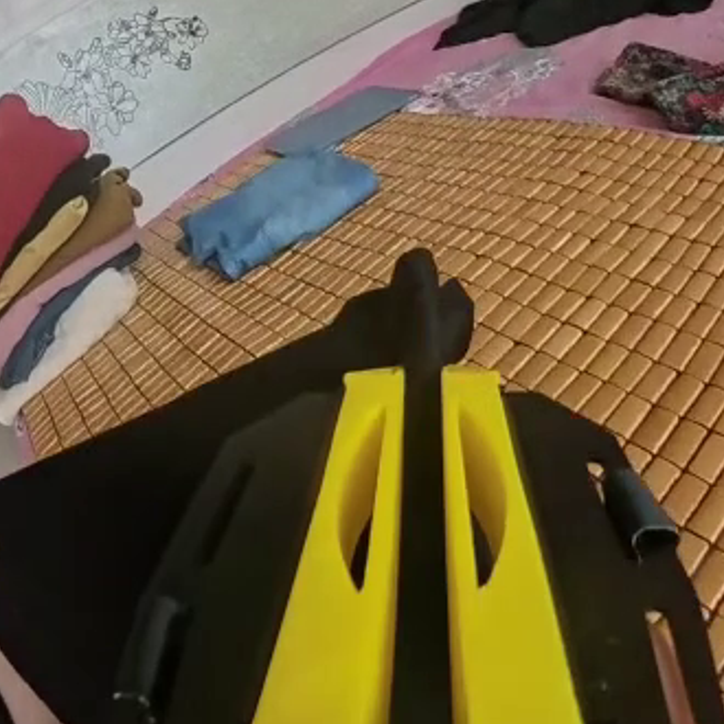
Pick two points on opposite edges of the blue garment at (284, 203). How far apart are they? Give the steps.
True span ≈ 25.7 cm
Opposite edges: (196, 258), (353, 162)
Span in pixels = √((353 − 196)² + (258 − 162)²) = 184 px
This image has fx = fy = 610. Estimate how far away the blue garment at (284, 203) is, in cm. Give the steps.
Depth = focal length × true span ÷ span in pixels = 610 × 25.7 ÷ 184 = 85.2 cm
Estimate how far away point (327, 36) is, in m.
1.187
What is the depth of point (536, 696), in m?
0.061
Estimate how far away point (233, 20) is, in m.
1.065
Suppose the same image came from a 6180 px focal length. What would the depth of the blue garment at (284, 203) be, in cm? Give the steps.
Depth = focal length × true span ÷ span in pixels = 6180 × 25.7 ÷ 184 = 863.2 cm
